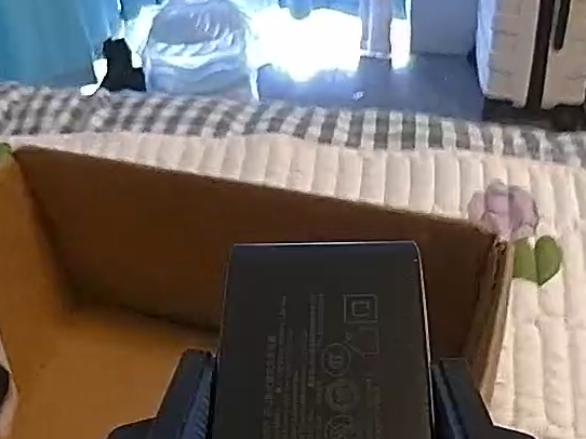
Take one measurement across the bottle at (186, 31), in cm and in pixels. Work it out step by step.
True size ≈ 22.7 cm
Opposite edges: (151, 29), (248, 36)
Size in the image = √((248 - 151)² + (36 - 29)²) = 97 px
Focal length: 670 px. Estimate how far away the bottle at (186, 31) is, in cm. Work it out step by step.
Depth = focal length × true size / size in the image = 670 × 22.7 / 97 = 156.8 cm
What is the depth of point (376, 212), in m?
0.246
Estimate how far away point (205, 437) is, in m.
0.103
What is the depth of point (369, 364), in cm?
11.3
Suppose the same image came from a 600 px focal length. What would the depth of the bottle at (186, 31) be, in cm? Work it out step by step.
Depth = focal length × true size / size in the image = 600 × 22.7 / 97 = 140.4 cm
